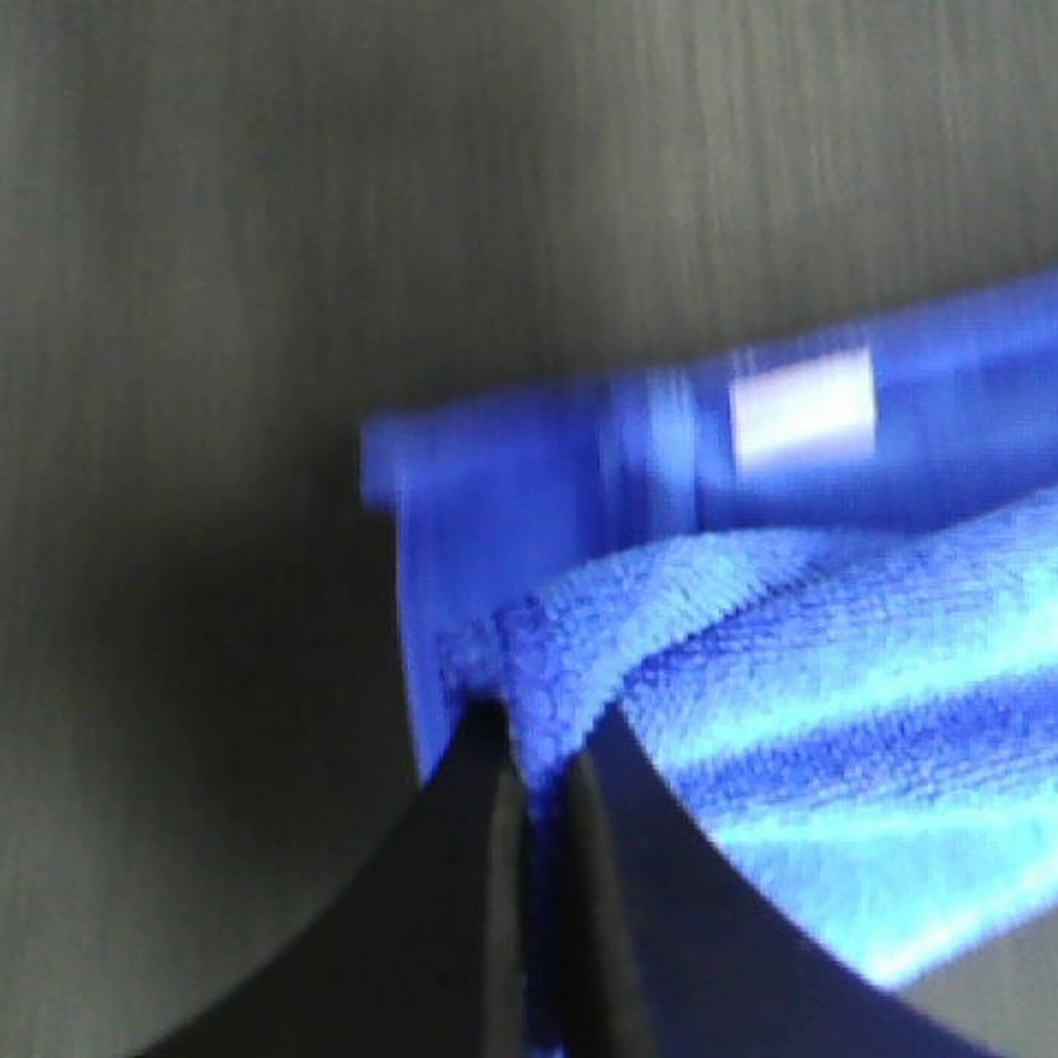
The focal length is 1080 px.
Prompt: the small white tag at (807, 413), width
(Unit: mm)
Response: 16

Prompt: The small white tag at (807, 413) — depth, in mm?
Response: 172

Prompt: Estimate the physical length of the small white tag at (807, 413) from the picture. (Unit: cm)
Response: 2.4

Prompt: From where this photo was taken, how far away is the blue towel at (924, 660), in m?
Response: 0.164

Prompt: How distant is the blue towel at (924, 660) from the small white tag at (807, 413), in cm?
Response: 4.1

